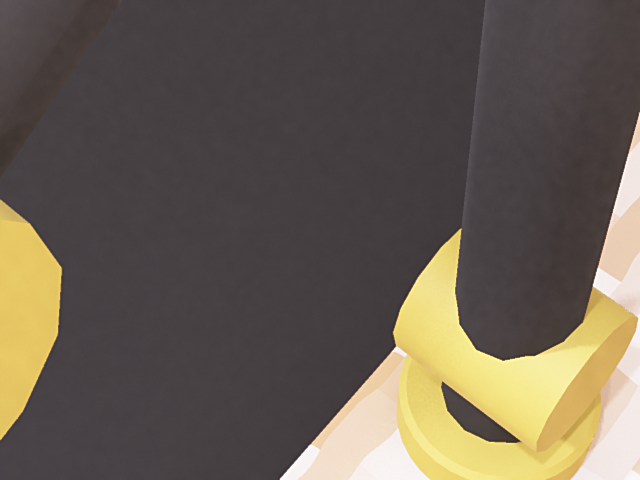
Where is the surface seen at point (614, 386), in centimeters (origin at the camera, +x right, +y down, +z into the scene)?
(17.9, 8.9, 86.9)

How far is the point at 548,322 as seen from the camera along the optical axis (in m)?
0.694

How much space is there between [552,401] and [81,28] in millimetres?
499

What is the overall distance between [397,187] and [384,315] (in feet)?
0.669

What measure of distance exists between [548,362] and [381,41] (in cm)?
140.5

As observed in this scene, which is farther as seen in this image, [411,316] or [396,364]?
[396,364]

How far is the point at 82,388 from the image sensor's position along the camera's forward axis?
175.1 cm

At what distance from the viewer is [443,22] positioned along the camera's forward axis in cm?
210.3

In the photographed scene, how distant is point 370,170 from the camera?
1947mm

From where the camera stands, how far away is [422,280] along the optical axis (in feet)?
2.455

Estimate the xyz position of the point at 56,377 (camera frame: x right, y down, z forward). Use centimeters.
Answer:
(-32.4, 16.9, 176.0)

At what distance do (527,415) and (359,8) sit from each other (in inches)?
57.21

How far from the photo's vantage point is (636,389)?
34.16 inches

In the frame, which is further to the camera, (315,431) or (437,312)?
(315,431)

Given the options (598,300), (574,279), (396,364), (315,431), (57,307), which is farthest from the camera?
(315,431)

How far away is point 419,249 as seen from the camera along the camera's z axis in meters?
1.875

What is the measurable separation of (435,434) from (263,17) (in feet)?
4.508

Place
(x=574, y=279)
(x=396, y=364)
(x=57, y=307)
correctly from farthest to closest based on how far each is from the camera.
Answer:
1. (x=396, y=364)
2. (x=574, y=279)
3. (x=57, y=307)

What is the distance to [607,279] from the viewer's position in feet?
2.994

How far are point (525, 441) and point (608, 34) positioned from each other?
0.301 metres

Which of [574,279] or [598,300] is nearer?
[574,279]

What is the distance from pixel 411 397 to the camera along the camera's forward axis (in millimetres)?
823

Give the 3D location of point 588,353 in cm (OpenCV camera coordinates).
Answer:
(13.4, 5.7, 71.5)
